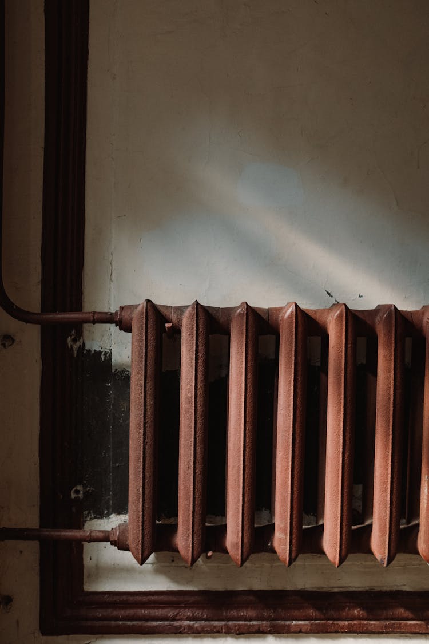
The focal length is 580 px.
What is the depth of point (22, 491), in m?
1.442
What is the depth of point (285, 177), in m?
1.441
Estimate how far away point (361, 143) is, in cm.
144.6
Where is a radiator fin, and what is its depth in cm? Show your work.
Position in the image: (143, 429)
Opposite edges: (141, 562), (147, 300)
Apparent span = sqrt((147 - 141)**2 + (562 - 300)**2) = 262 px
True span ~ 58.5 cm
Distance = focal length * true span / apparent span = 580 * 58.5 / 262 = 129.5 cm
